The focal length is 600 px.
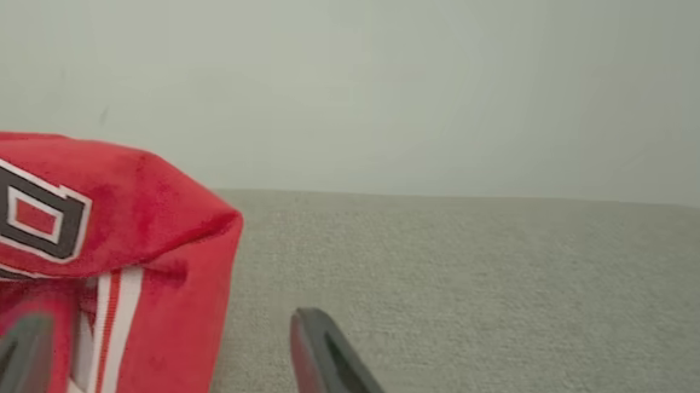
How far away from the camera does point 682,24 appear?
0.547 meters

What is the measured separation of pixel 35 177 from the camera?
16.6 centimetres

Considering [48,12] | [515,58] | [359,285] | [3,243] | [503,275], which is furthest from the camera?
[515,58]

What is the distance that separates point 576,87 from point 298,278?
13.89 inches

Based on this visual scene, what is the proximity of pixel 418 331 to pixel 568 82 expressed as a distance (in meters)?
0.351

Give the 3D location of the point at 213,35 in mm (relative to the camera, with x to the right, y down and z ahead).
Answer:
(-110, -129, 497)

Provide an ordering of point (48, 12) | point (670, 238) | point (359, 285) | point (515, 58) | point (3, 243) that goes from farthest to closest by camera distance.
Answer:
point (515, 58) > point (48, 12) > point (670, 238) > point (359, 285) > point (3, 243)

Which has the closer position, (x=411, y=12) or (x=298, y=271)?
(x=298, y=271)

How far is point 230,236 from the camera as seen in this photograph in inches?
7.19

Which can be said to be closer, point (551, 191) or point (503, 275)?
point (503, 275)

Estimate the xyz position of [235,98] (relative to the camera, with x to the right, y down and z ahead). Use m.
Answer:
(-0.097, -0.083, 0.519)

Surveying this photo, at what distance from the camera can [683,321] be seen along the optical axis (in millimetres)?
310

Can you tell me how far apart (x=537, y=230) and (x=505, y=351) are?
13.7 centimetres

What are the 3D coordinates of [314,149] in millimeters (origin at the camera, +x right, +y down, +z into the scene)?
(-32, -41, 545)

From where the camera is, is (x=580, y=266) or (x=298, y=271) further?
(x=580, y=266)

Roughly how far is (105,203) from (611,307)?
243 millimetres

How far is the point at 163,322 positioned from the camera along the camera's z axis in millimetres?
171

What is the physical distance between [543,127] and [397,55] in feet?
0.460

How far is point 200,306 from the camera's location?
0.561ft

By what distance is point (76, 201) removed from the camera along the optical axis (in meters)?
0.173

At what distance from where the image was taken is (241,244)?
1.044ft

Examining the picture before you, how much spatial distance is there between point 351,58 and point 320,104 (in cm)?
4.2

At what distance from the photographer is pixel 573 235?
1.265ft
